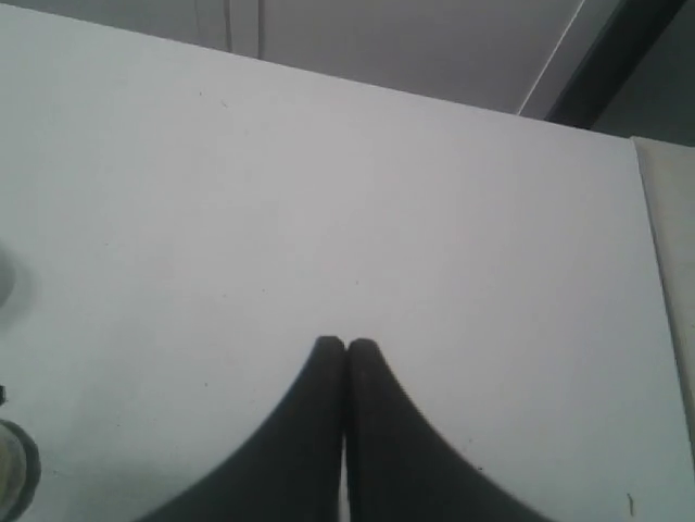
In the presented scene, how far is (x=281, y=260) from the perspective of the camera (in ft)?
1.394

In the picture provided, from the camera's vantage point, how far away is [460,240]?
0.452 meters

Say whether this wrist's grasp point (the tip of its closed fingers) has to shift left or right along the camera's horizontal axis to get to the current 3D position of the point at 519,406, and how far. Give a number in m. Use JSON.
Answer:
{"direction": "right", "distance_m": 0.124}

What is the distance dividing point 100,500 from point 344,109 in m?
0.373

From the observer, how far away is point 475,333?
40.9 cm

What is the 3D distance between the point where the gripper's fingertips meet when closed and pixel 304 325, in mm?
281

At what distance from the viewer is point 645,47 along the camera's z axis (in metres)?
0.746

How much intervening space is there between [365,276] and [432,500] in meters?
0.362

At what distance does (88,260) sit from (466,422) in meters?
0.302

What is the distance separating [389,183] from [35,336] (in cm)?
29.8

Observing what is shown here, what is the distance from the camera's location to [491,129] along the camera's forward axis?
1.717ft

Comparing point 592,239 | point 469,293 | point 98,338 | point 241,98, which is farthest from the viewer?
point 241,98

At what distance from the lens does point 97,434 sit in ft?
1.134

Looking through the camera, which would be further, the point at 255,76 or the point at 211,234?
the point at 255,76

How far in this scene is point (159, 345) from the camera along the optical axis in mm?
380

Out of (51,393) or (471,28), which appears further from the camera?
(471,28)

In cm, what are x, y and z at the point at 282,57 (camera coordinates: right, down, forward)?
(-10.0, -28.6, 84.3)

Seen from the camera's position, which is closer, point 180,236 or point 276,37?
point 180,236

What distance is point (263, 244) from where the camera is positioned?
0.432m

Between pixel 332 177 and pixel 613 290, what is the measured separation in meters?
0.252

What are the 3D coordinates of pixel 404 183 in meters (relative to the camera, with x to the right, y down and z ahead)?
(0.052, -0.050, 0.478)

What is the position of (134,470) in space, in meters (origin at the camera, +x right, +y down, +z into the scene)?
(-0.132, 0.144, 0.337)

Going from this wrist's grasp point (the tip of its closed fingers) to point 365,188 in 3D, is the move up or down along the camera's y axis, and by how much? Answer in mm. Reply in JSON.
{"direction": "up", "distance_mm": 76}

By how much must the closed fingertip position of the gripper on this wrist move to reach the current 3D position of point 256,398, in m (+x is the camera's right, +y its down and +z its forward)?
(-0.061, 0.077, 0.247)

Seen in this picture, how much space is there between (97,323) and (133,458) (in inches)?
3.90

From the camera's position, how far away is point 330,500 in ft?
0.209

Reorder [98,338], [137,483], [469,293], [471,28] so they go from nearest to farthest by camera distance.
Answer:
[137,483] → [98,338] → [469,293] → [471,28]
